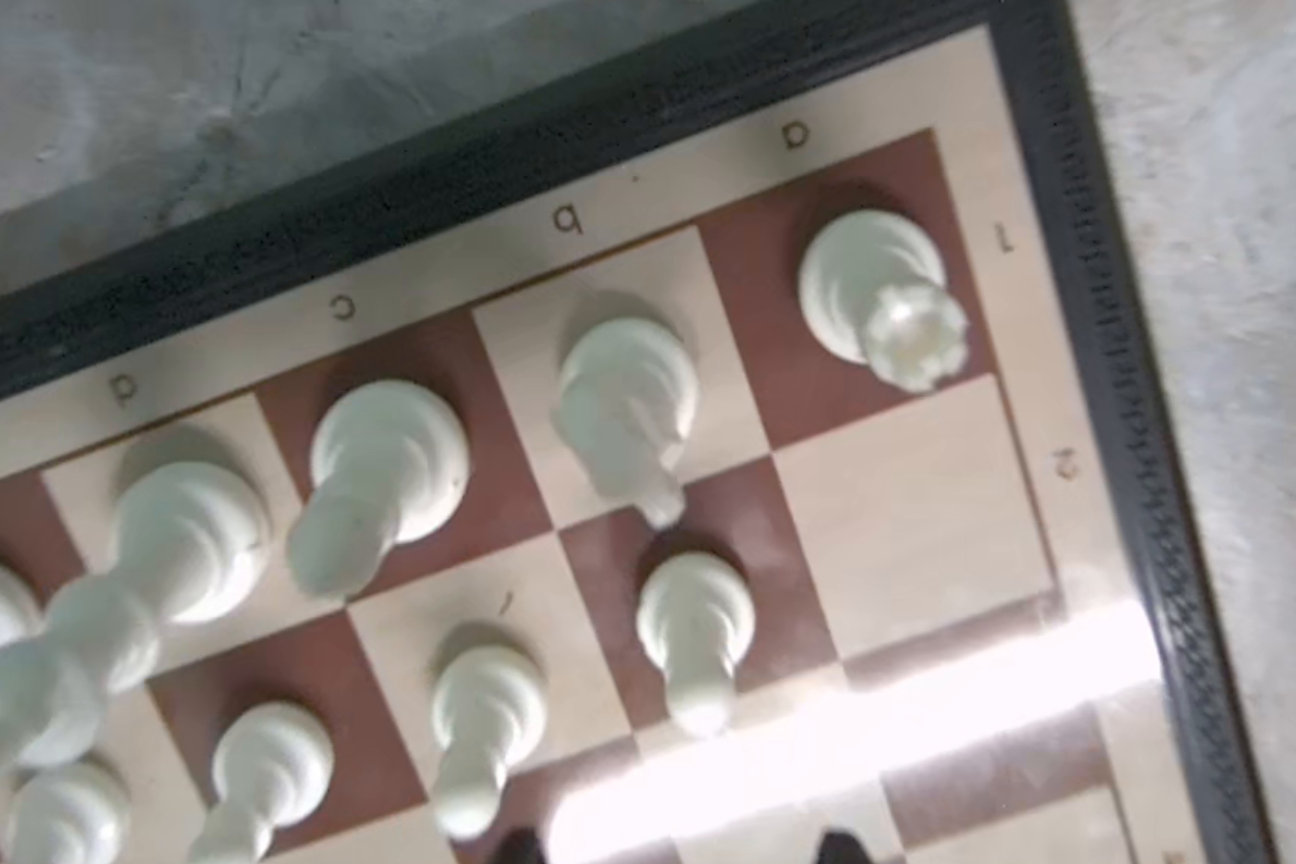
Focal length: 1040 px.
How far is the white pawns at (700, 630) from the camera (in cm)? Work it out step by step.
True size ≈ 2.0 cm
Opposite edges: (670, 556), (730, 704)
Size in pixels = √((730 − 670)² + (704 − 556)²) = 160 px
Depth = focal length × true size / size in pixels = 1040 × 2.0 / 160 = 13.0 cm
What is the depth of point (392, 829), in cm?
15.1
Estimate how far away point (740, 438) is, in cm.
13.9
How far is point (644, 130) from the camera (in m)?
0.131
